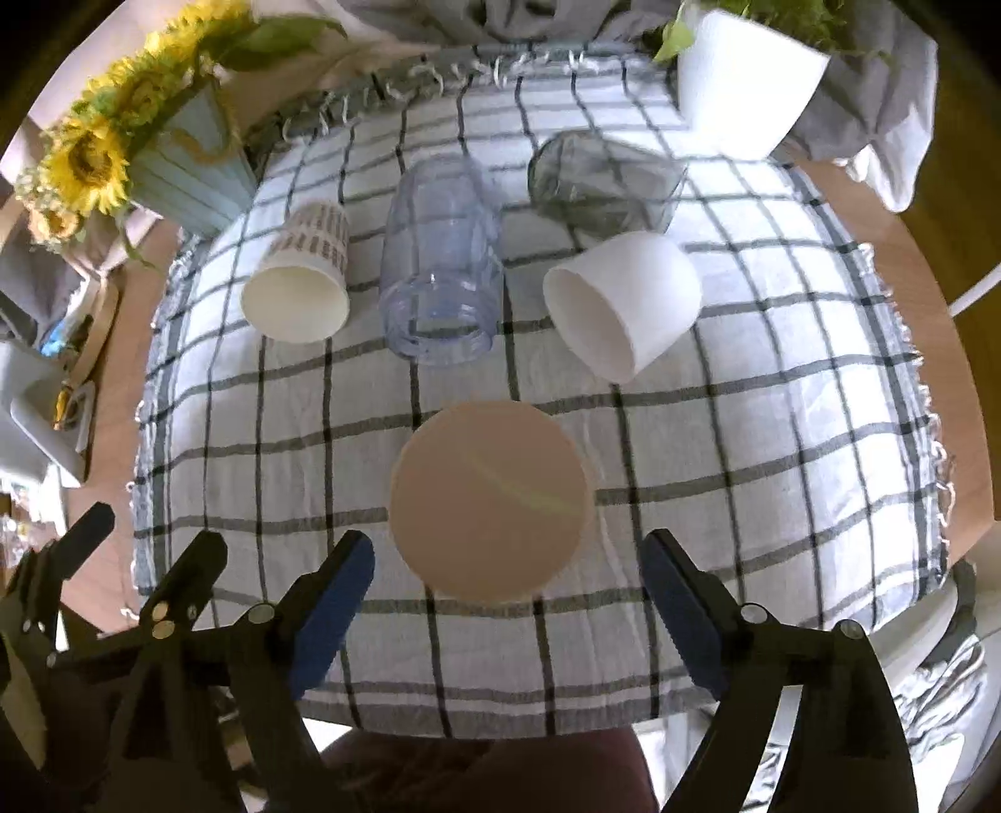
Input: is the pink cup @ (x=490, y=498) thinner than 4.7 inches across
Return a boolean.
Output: true
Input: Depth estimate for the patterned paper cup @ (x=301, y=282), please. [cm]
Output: ~19.0 centimetres
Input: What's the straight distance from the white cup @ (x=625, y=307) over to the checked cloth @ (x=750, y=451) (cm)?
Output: ~11.9 centimetres
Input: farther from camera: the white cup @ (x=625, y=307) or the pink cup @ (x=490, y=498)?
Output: the white cup
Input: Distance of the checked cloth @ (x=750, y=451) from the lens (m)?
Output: ~0.192 metres
